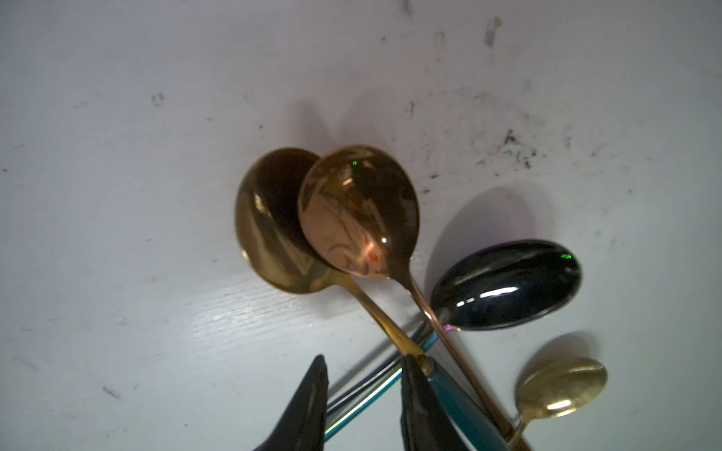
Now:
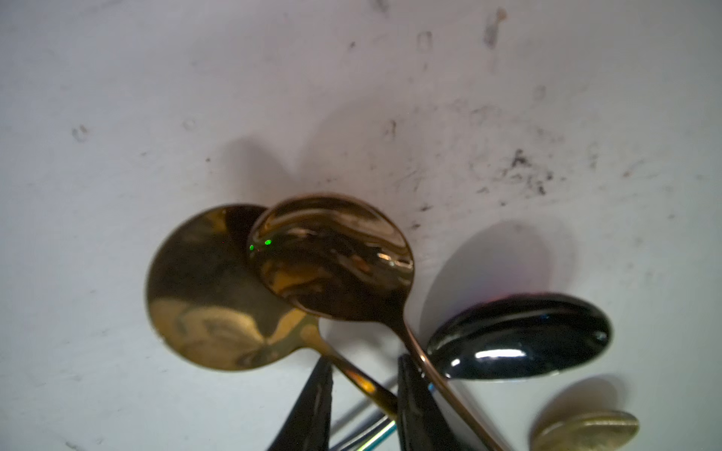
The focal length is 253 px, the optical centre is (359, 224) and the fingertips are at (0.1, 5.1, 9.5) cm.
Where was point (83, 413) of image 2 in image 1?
[124, 357]
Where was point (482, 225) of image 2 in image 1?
[479, 192]
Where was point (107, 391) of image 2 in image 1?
[148, 336]
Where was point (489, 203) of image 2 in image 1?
[486, 174]
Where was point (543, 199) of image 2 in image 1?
[528, 172]
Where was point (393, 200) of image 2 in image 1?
[409, 168]
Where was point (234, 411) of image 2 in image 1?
[260, 358]
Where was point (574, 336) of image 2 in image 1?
[550, 274]
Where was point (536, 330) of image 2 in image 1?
[519, 273]
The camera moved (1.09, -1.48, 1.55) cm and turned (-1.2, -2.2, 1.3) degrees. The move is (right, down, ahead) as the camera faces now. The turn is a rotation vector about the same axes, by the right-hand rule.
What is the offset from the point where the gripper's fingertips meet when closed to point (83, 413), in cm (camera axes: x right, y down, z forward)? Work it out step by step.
Match in image 1: (124, 357)
Lens distortion: small
Corrected for the turn = (124, 357) rotated by (1.2, 2.2, -1.3) degrees = (147, 351)
Parallax in x = 147 - 83 = 64 px
Pixels from centre = 147 - 359 = -212 px
Depth = (focal length * move right - pixels from centre * move ahead) / parallax = (253 * 1.09 - (-212) * 1.55) / 64 = (275.77 - (-328.6)) / 64 = 604.37 / 64 = 9.4 cm
Right of the camera ~ -10.2 cm
Down from the camera ~ 6.6 cm
From the fingertips = (right, down, depth) - fingertips = (-10.2, 6.6, 9.4) - (0.1, 5.1, 9.5) = (-10.3, 1.5, -0.1) cm
Between the fingers? no
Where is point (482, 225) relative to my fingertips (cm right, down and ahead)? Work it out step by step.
Match in image 1: (479, 192)
Lens distortion: small
Corrected for the turn = (479, 192) rotated by (1.2, 2.2, -1.3) degrees = (491, 183)
Parallax in y = 183 - 225 = -42 px
Pixels from centre = 183 - 224 = -41 px
Depth = (focal length * move down - pixels from centre * move ahead) / parallax = (253 * (-1.48) - (-41) * 1.55) / (-42) = (-374.44 - (-63.55)) / (-42) = -310.89 / (-42) = 7.4 cm
Right of the camera = (x - centre x) * depth / focal length = (482 - 359) * 7.4 / 253 = 3.6 cm
Down from the camera = (y - centre y) * depth / focal length = (225 - 224) * 7.4 / 253 = 0.0 cm
From the fingertips = (right, down, depth) - fingertips = (3.6, 0.0, 7.4) - (0.1, 5.1, 9.5) = (3.5, -5.1, -2.1) cm
Between the fingers? no
